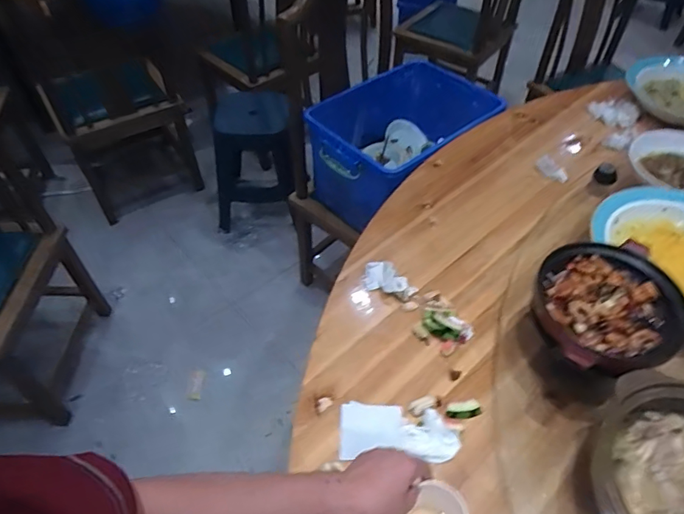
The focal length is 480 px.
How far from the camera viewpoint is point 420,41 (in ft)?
7.554

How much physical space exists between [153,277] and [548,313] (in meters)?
1.455

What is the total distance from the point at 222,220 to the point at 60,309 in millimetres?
652

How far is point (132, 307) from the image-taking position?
5.524 feet

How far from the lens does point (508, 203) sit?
1.043m

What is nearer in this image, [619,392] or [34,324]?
[619,392]

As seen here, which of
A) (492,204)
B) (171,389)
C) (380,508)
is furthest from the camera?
(171,389)

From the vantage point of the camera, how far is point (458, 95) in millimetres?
1507

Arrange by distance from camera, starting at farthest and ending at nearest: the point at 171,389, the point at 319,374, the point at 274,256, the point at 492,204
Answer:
the point at 274,256 > the point at 171,389 > the point at 492,204 > the point at 319,374

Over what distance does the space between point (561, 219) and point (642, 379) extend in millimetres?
449

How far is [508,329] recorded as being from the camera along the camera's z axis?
830 mm

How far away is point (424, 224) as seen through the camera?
1.009m

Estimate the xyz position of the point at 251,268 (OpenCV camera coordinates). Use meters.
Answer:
(-0.346, 0.043, 1.842)

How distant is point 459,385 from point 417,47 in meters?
2.000

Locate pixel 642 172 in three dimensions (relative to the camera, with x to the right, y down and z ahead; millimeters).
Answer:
(664, -187, 1068)

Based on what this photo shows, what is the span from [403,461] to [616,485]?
27.5 centimetres

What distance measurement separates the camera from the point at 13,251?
1.234 metres

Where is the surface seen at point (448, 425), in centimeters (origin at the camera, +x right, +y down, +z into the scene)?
(15.6, 24.7, 71.2)

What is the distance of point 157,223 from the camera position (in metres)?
1.946

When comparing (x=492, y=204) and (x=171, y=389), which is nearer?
(x=492, y=204)

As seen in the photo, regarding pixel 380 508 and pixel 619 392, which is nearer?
pixel 380 508

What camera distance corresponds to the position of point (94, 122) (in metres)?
1.608

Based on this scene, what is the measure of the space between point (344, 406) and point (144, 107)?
1.417 m
